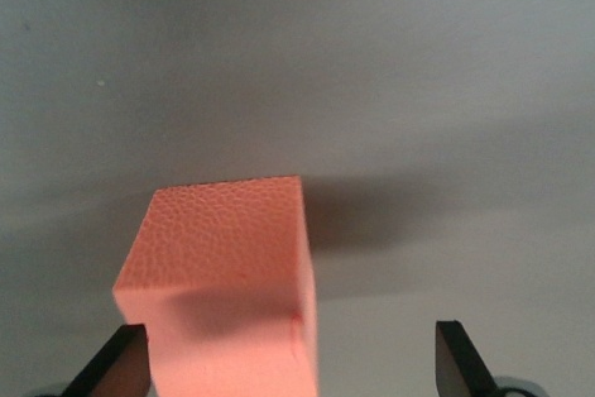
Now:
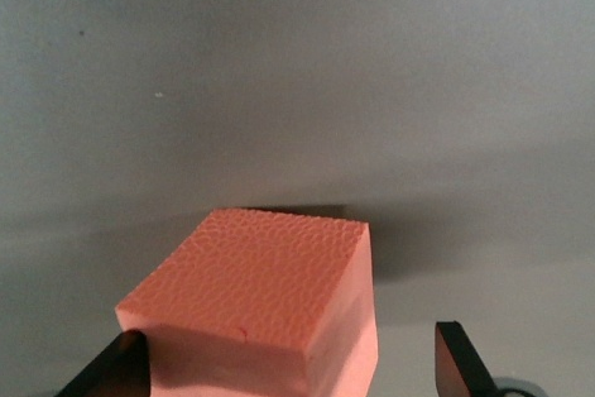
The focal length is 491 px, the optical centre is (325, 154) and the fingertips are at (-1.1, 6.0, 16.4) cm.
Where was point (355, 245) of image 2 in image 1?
[296, 195]
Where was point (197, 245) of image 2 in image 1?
[157, 224]
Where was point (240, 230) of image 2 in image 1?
[190, 203]
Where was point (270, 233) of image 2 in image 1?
[219, 200]
